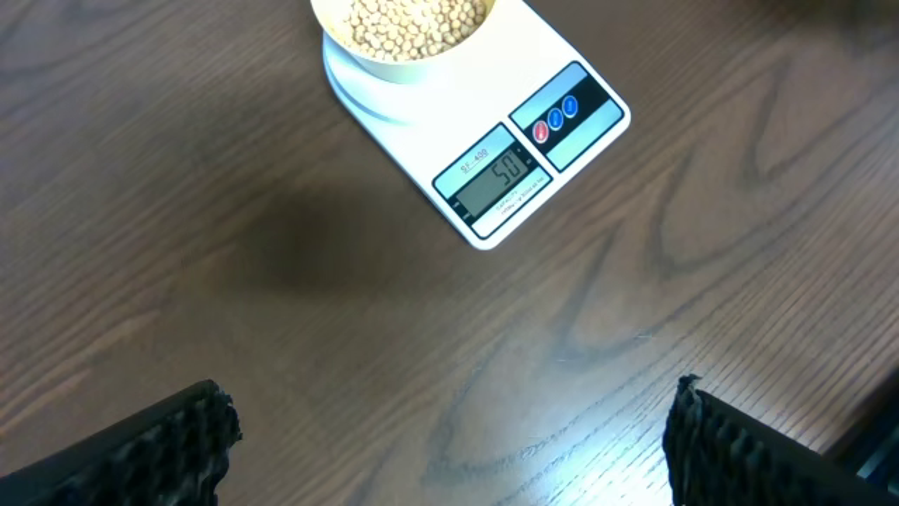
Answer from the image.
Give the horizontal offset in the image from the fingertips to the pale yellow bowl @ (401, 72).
Should be 3.2 centimetres left.
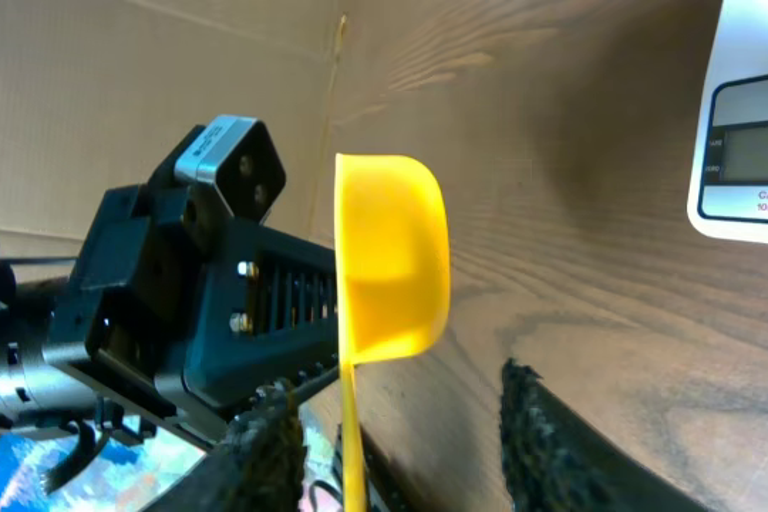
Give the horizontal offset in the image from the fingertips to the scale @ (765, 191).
Should be 14.4 centimetres right.
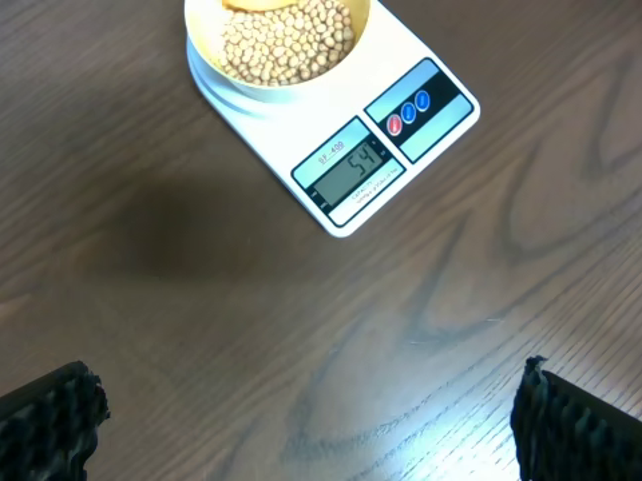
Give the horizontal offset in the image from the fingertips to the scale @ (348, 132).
Should be 2.7 centimetres right.
